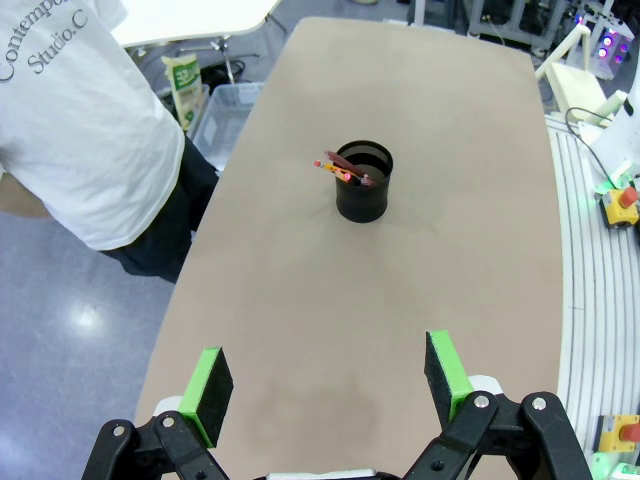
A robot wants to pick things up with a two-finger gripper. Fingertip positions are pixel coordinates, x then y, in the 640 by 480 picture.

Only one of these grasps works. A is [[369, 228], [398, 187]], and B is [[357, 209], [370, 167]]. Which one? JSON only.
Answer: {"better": "B", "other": "slips"}

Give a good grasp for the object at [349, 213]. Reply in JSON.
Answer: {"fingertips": [[333, 199], [376, 169]]}

